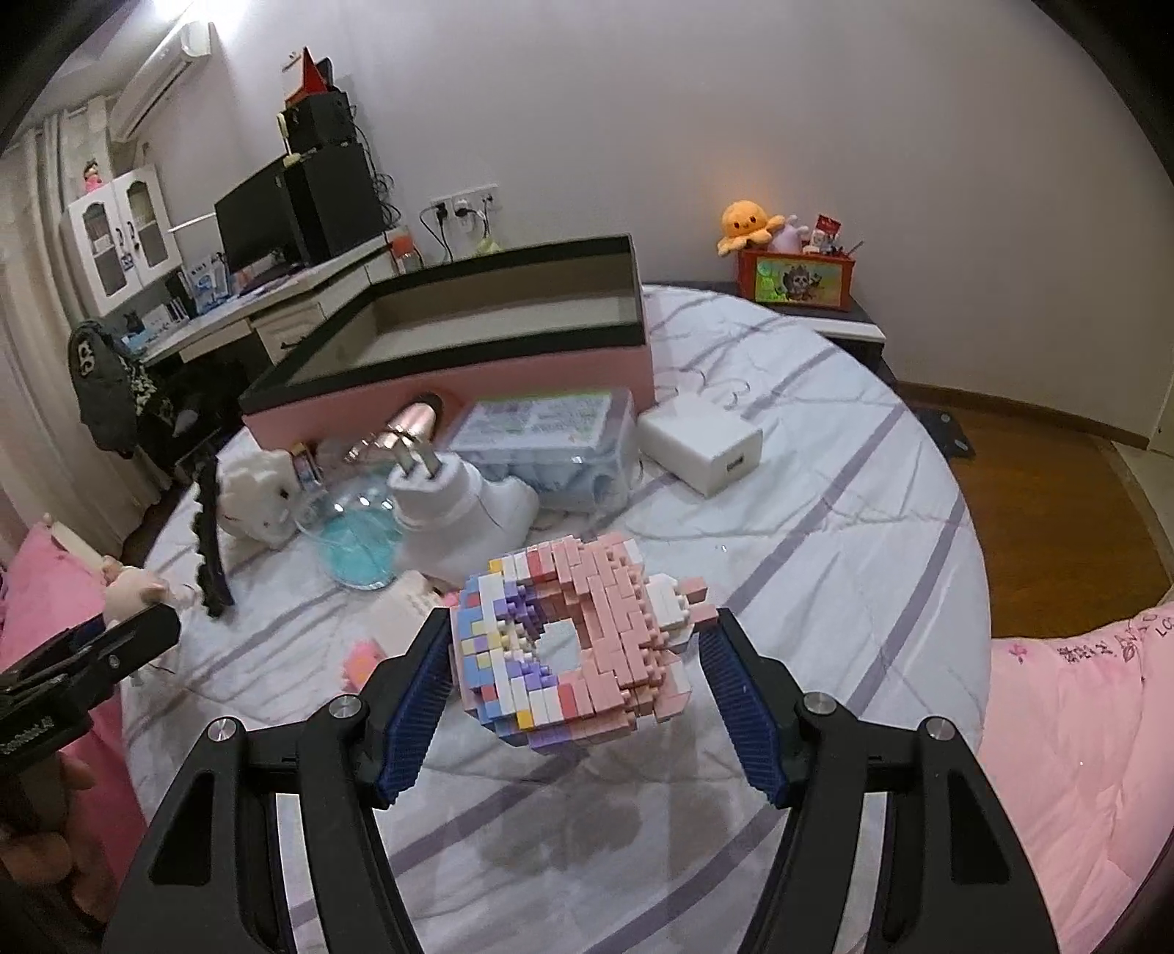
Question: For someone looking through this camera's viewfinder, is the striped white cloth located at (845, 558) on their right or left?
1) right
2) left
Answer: 1)

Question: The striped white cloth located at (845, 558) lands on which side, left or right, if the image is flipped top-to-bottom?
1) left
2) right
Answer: 2)

